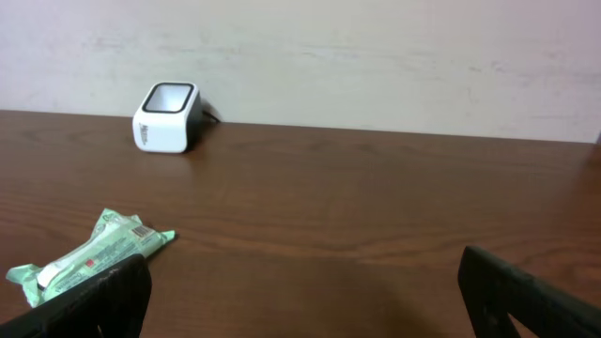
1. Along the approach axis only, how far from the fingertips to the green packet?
Roughly 0.165 m
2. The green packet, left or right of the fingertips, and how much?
Left by 0.171 m
